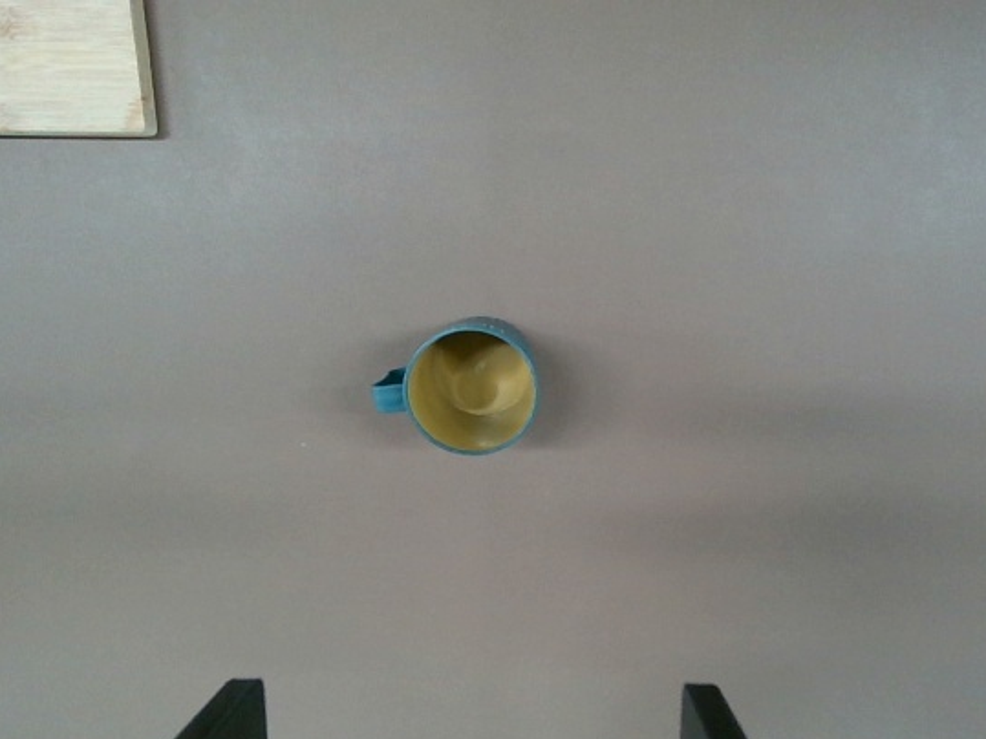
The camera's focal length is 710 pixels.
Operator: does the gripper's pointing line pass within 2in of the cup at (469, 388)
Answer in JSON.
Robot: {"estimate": false}
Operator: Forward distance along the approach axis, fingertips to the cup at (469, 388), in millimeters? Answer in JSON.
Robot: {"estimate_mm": 377}
